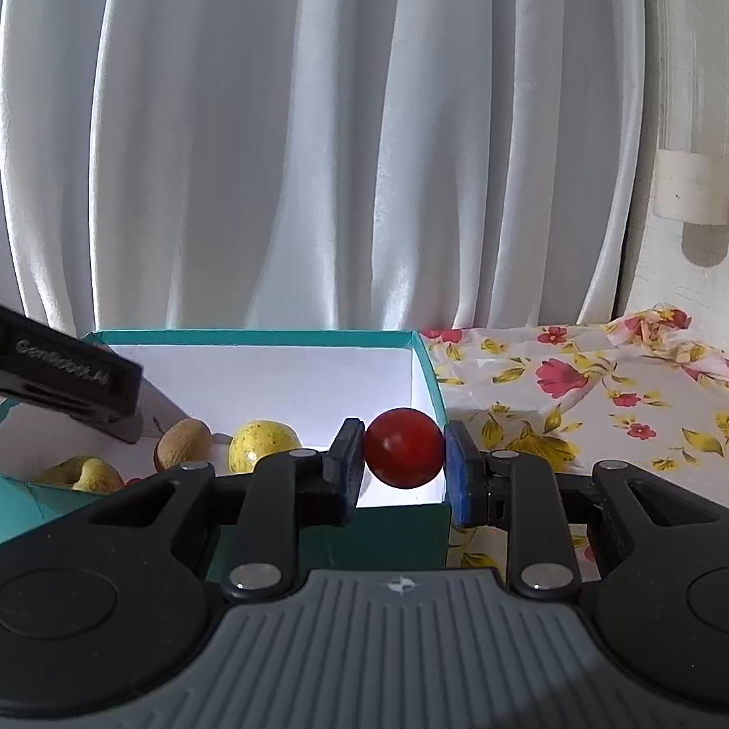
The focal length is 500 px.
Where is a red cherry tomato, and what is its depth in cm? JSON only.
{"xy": [403, 440], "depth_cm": 12.8}
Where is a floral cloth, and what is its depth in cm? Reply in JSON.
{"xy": [628, 389], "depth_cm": 51.2}
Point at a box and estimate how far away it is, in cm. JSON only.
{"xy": [304, 380], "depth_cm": 39.2}
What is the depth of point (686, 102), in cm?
49.7
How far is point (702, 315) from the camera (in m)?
0.55
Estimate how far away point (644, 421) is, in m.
0.45
